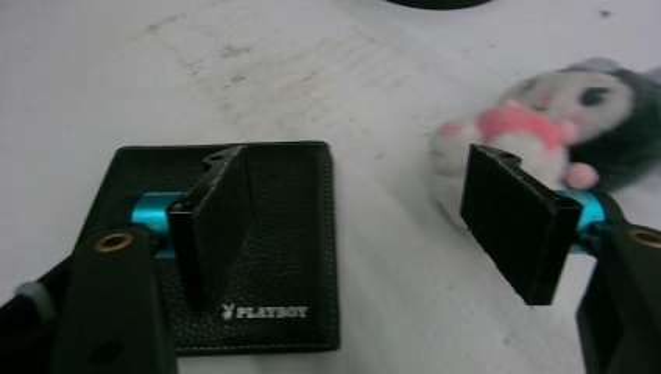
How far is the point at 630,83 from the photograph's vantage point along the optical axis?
13.4 centimetres

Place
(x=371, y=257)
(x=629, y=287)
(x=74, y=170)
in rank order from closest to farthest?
(x=629, y=287) → (x=371, y=257) → (x=74, y=170)

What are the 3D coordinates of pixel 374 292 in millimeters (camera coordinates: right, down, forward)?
(19, 46, 146)

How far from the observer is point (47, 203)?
0.173m

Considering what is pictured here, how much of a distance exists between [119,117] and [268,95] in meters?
0.092

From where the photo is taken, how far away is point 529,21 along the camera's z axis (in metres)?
0.256

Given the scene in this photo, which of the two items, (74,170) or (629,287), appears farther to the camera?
(74,170)

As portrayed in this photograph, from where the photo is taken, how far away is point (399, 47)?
239 millimetres

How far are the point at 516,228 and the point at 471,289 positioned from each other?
72 mm

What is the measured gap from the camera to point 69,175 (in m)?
0.183

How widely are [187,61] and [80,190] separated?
0.366 ft

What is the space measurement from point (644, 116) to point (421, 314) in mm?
115

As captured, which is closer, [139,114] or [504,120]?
[504,120]

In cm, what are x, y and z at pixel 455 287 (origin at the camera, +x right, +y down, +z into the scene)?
(5.5, 4.4, 14.6)

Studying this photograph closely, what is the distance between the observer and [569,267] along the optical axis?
0.495 ft

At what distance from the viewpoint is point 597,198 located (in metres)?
0.082

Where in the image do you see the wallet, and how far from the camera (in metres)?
(289, 226), 0.153 metres

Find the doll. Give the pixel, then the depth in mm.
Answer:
(538, 130), 127 mm

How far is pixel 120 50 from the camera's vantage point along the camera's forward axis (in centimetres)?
24.4
